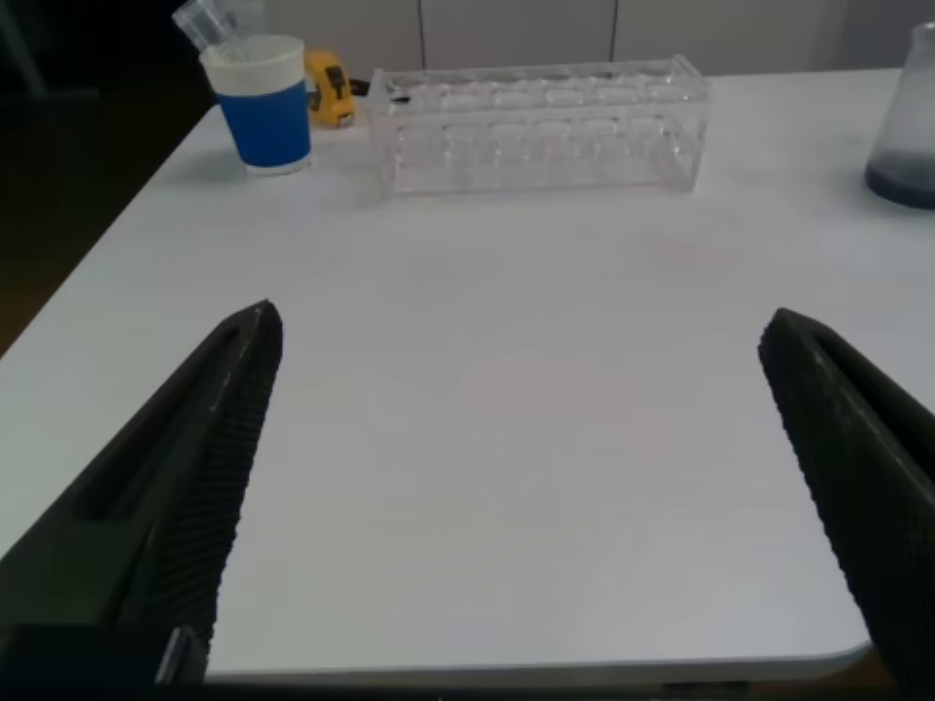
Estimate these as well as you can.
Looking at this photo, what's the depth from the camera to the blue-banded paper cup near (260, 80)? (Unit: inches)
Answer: 18.3 in
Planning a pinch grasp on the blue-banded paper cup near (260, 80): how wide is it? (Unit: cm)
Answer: 6.1 cm
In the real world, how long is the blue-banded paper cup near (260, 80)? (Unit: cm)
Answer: 10.6 cm
